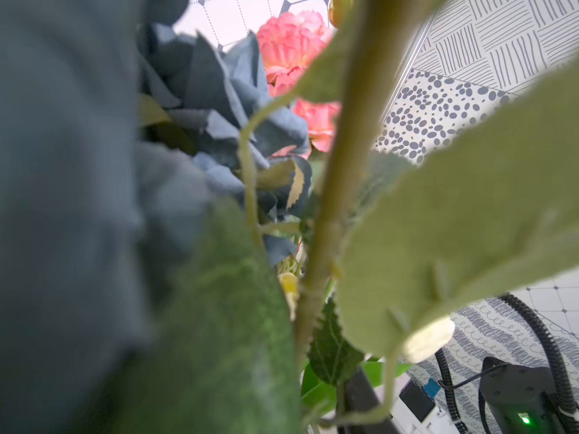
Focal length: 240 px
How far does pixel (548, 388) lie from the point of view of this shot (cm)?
approx. 20.9 cm

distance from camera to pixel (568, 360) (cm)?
approx. 43.3 cm

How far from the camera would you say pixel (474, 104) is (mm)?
approx. 511 mm

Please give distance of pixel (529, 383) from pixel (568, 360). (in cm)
approx. 38.1 cm

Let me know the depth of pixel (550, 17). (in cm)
approx. 42.8 cm

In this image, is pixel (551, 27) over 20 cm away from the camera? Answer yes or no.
yes

